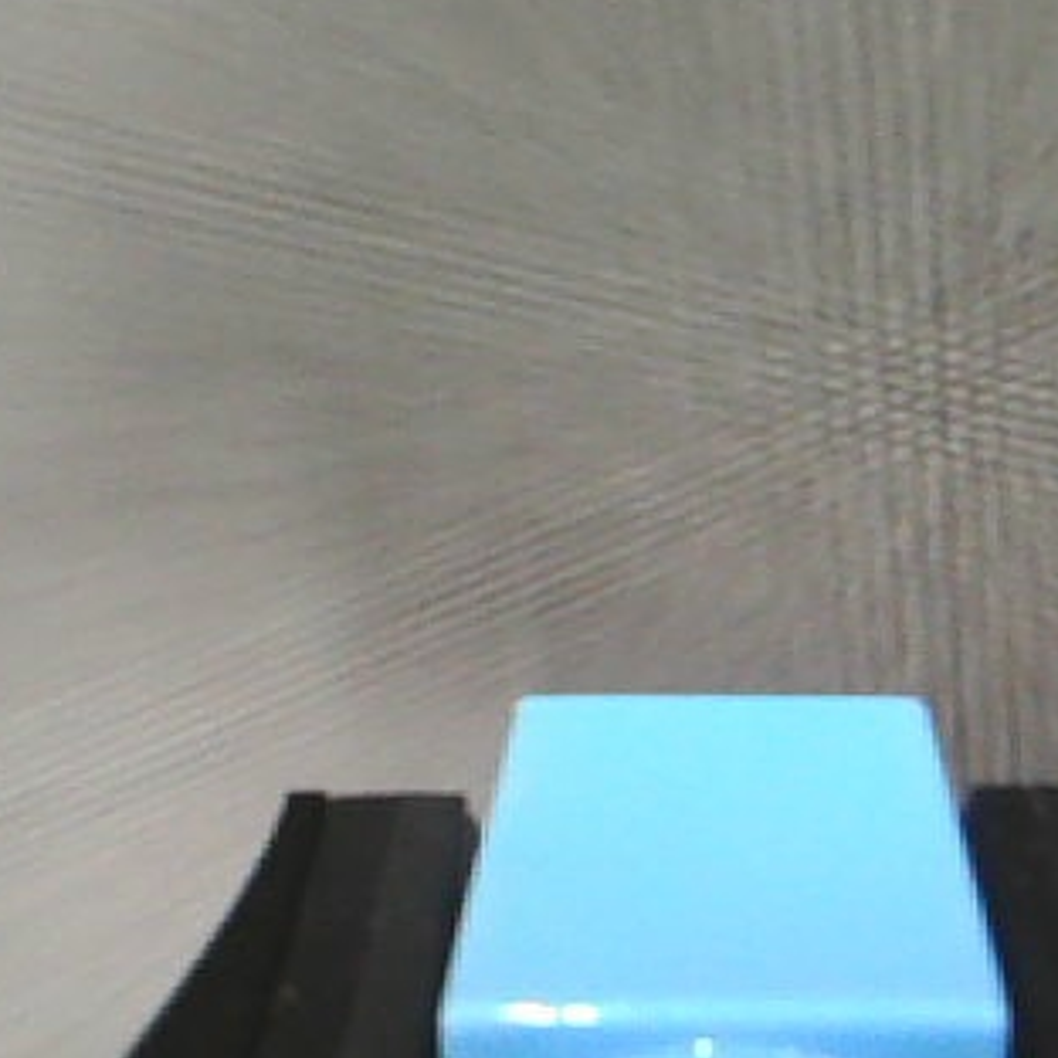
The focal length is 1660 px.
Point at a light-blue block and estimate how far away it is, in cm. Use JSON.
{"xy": [723, 1008], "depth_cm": 8.5}
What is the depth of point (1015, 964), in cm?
9.9
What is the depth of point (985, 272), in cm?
13.7
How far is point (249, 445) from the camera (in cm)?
14.4
